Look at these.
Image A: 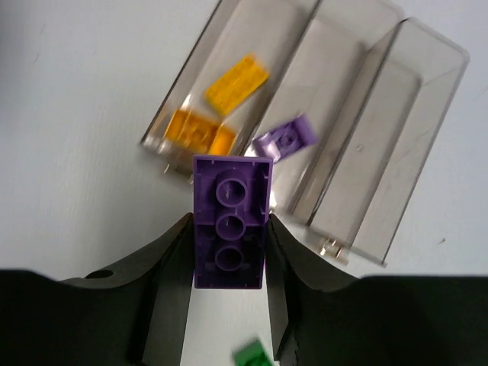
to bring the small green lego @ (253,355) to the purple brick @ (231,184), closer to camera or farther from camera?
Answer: closer
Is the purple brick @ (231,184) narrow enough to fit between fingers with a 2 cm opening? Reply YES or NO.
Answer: NO.
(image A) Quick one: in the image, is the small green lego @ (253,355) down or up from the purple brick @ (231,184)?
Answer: down
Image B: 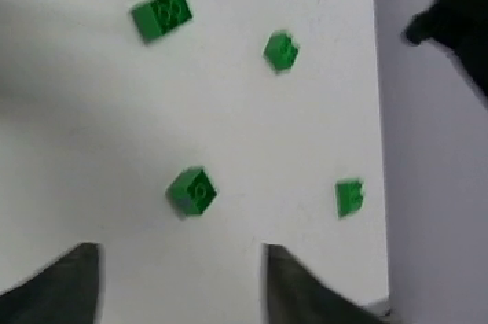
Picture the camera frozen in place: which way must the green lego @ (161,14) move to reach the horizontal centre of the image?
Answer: right
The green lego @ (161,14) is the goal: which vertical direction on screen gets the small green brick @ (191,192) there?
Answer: up
